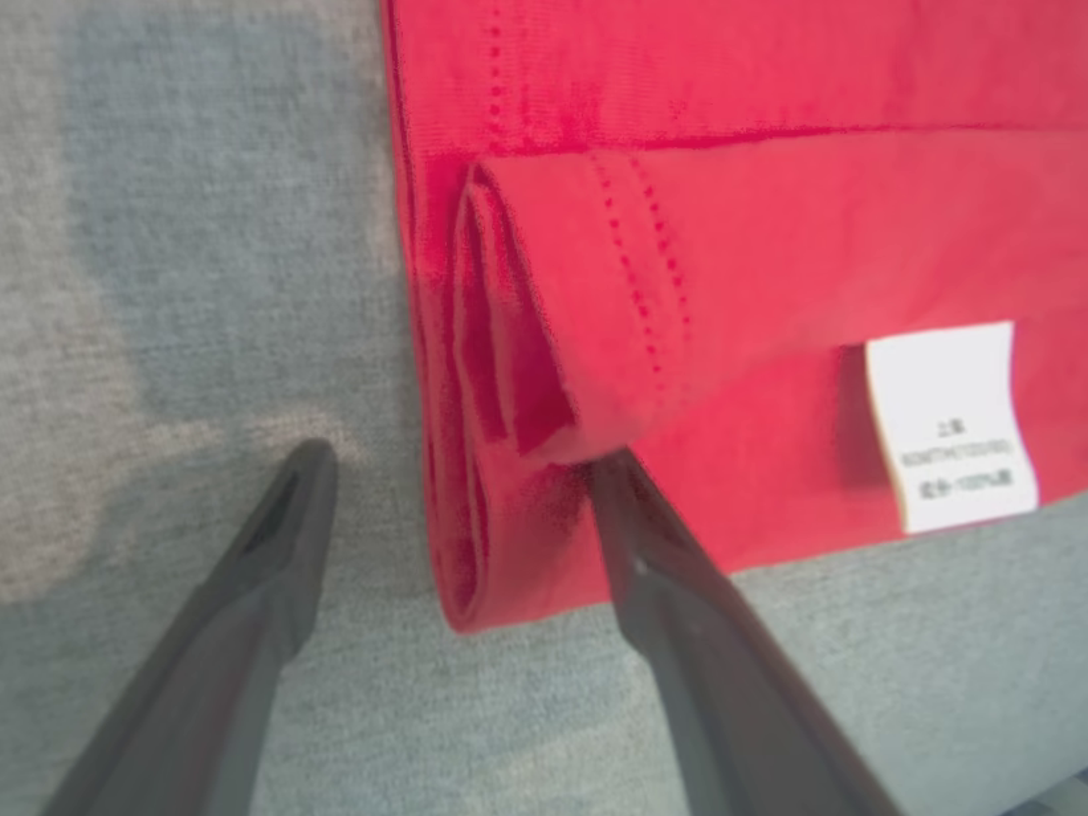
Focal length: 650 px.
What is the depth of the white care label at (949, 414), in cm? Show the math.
Real size ≈ 3.3 cm
Opposite edges: (936, 330), (966, 522)
Size in the image = √((966 − 936)² + (522 − 330)²) = 194 px
Distance from the camera = focal length × real size / size in the image = 650 × 3.3 / 194 = 11.1 cm
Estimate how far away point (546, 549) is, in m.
0.102
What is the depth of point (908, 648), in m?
0.151
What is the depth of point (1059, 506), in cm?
15.6
